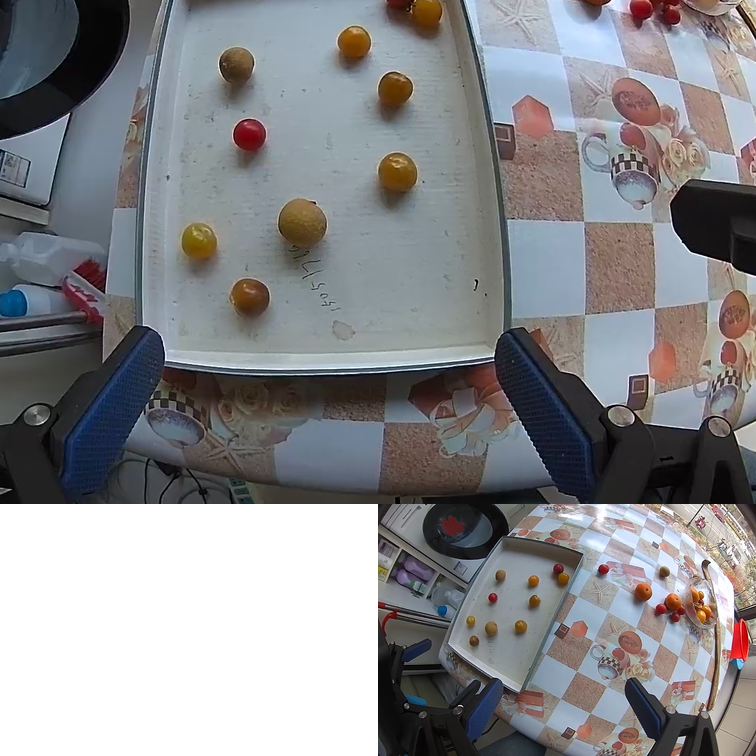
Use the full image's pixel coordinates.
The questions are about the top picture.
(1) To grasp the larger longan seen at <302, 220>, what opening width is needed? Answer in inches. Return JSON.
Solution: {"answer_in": 1.0}
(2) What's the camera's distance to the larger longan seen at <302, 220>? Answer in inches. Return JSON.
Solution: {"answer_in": 8.6}
